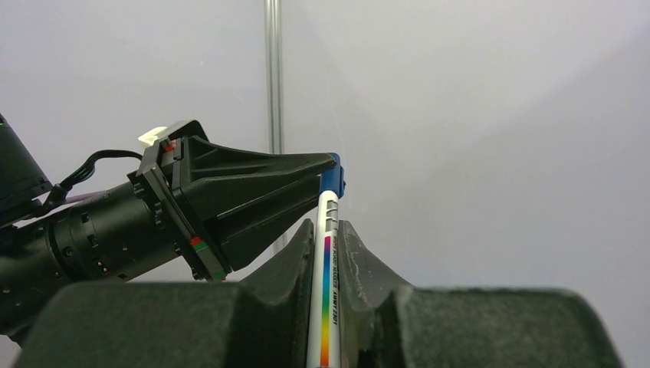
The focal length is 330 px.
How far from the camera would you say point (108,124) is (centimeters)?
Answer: 58.3
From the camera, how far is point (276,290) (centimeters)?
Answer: 7.4
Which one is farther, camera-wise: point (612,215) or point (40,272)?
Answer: point (612,215)
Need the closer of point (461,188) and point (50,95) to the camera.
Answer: point (50,95)
